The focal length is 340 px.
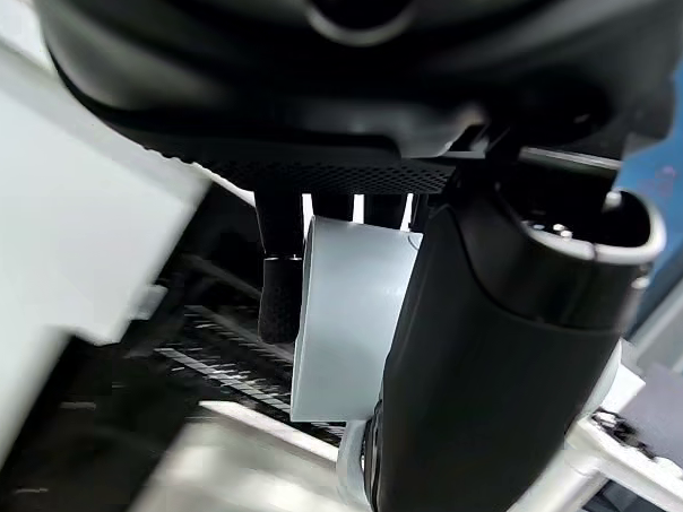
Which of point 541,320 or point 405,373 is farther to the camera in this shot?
point 405,373

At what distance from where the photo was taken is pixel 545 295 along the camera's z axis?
0.196 feet

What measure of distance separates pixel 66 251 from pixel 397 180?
589mm

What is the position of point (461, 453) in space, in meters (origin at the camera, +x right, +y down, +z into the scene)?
(0.029, 0.048, 0.081)

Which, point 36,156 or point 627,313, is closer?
point 627,313

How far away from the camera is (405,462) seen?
0.298ft

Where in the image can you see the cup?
(347, 320)

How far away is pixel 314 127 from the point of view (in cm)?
5.9

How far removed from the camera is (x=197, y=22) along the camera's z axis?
4.5 cm

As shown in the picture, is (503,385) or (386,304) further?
(386,304)

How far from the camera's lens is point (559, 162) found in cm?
5.8

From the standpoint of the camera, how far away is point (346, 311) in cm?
13.0

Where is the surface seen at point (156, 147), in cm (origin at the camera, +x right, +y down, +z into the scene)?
(-3.3, -2.0, 6.5)

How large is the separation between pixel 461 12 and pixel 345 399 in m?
0.125

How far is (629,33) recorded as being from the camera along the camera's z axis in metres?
0.042

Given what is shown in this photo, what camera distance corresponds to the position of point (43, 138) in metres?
0.474

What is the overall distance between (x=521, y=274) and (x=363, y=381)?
0.086m

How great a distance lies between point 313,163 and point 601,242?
54 mm
